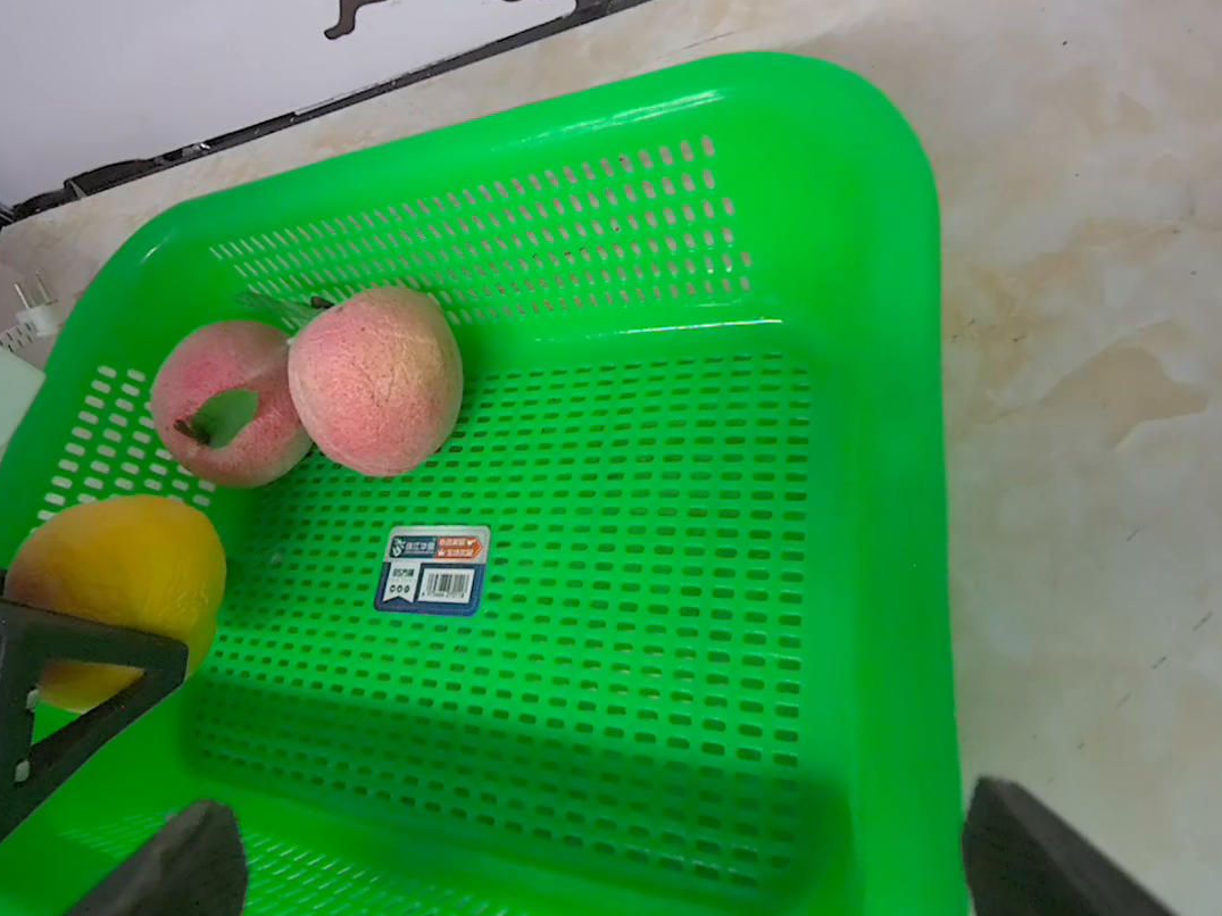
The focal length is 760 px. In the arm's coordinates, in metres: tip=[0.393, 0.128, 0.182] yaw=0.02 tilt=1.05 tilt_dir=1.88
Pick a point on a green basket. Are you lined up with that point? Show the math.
Green basket: at (915, 452)
Spot straight below the gripper: (852, 863)
Error right in the image ≈ 0.041 m
Error up in the image ≈ 0.073 m
Image right, in the arm's axes = (cos(yaw), sin(yaw)) = (cos(0.02), sin(0.02)) = (1.000, 0.020)
Image up, in the arm's axes = (-sin(yaw), cos(yaw)) = (-0.020, 1.000)
Move = error right * image right + error up * image up = 0.041 * (1.000, 0.020) + 0.073 * (-0.020, 1.000) = (0.040, 0.074) m
New position = tip + move = (0.393, 0.128) + (0.040, 0.074) = (0.433, 0.202) m
Distance to move = sqrt(0.040^2 + 0.074^2) = 0.084 m
Lined up (within 0.02 m)? 0.084 >= 0.02, so no
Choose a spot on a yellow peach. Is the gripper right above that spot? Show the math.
Yellow peach: at (118, 569)
Spot straight below the gripper: (852, 863)
Error right in the image ≈ -0.240 m
Error up in the image ≈ 0.087 m
Image right, in the arm's axes = (cos(yaw), sin(yaw)) = (cos(0.02), sin(0.02)) = (1.000, 0.020)
Image up, in the arm's axes = (-sin(yaw), cos(yaw)) = (-0.020, 1.000)
Move = error right * image right + error up * image up = -0.240 * (1.000, 0.020) + 0.087 * (-0.020, 1.000) = (-0.242, 0.082) m
New position = tip + move = (0.393, 0.128) + (-0.242, 0.082) = (0.151, 0.210) m
Distance to move = sqrt((-0.242)^2 + 0.082^2) = 0.256 m
Lined up (within 0.02 m)? 0.256 >= 0.02, so no
